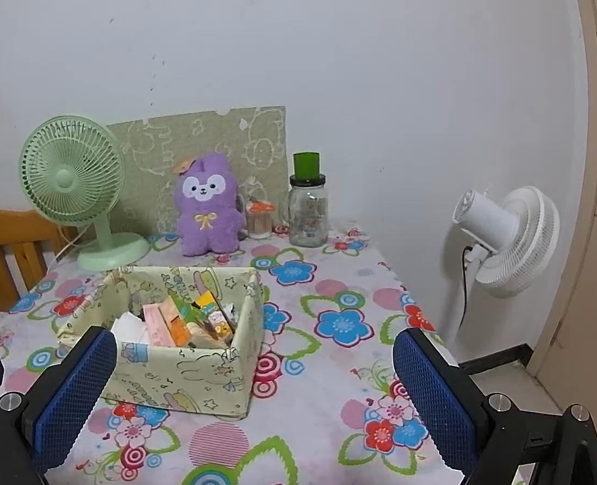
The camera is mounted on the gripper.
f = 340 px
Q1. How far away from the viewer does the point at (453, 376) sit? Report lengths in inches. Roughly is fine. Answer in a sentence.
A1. Seen from the camera, the point at (453, 376) lies at a depth of 3in.

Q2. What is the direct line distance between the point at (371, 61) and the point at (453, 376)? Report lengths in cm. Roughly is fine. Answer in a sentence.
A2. The point at (371, 61) and the point at (453, 376) are 76cm apart.

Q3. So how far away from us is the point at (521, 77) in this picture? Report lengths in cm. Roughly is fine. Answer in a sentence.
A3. The camera is separated from the point at (521, 77) by 73cm.

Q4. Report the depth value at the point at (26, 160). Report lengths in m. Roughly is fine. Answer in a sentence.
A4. Along the camera's viewing axis, the point at (26, 160) is 0.45m out.

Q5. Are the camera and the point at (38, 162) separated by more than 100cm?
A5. no

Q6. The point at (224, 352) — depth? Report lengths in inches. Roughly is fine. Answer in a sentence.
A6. The point at (224, 352) is at a depth of 10in.

